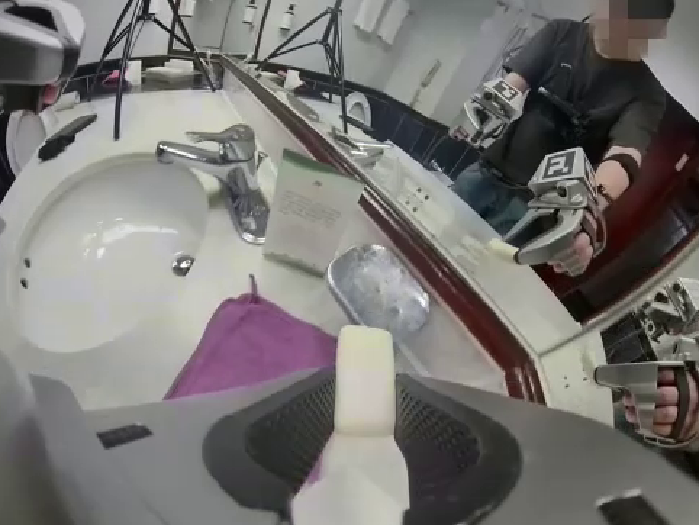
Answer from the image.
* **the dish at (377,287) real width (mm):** 105
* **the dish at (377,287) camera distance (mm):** 213
